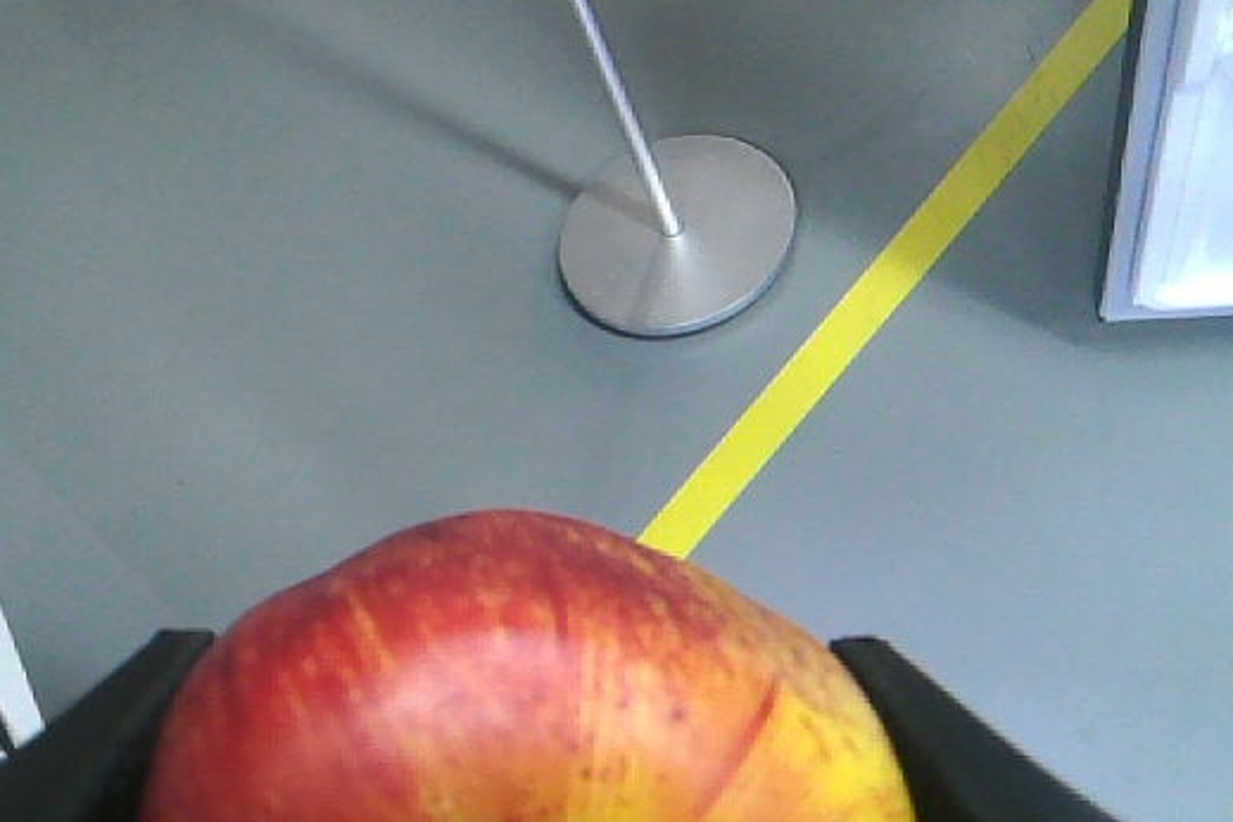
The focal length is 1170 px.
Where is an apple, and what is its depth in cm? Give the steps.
Location: (507, 778)
Opposite edges: (150, 772), (899, 772)
Size in the image = 899 − 150 = 749 px
True size ≈ 6.2 cm
Depth = focal length × true size / size in the image = 1170 × 6.2 / 749 = 9.7 cm
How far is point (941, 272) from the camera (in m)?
1.25
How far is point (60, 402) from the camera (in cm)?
159.9
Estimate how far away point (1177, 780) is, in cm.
94.7
